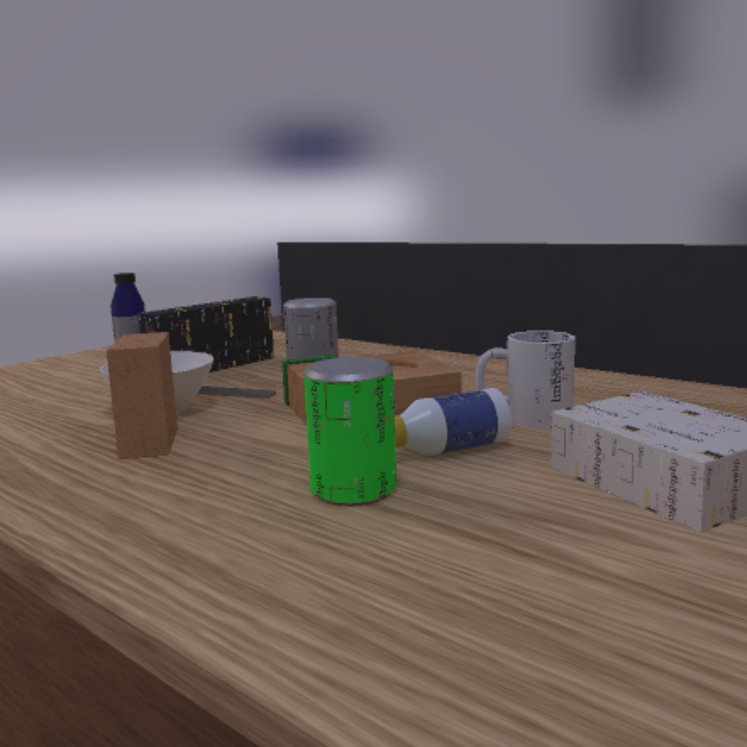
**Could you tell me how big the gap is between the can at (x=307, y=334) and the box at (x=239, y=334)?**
11.3cm

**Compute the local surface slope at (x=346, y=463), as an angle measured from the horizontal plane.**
90°

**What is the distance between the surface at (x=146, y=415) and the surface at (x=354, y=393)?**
25.8cm

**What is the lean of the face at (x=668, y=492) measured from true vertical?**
0°

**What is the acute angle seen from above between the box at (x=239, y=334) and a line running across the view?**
45°

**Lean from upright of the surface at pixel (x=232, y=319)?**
0°

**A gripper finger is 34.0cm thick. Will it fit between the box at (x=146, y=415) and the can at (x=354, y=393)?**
no

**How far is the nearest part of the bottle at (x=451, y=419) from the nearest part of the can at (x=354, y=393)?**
2.8cm

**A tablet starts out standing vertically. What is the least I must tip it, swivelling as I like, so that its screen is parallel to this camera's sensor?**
14°

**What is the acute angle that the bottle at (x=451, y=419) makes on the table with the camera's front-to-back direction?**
68°

